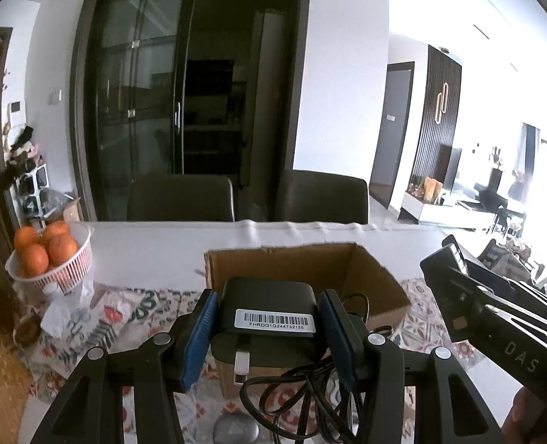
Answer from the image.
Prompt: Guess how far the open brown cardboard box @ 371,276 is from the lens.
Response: It's 32.2 centimeters away.

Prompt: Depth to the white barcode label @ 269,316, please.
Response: Close to 9.9 centimeters.

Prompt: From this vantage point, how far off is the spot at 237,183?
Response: 177.6 centimeters from the camera.

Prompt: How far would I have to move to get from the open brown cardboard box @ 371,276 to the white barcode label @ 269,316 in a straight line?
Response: Looks like 26.9 centimeters.

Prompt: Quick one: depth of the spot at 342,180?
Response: Maybe 92.1 centimeters.

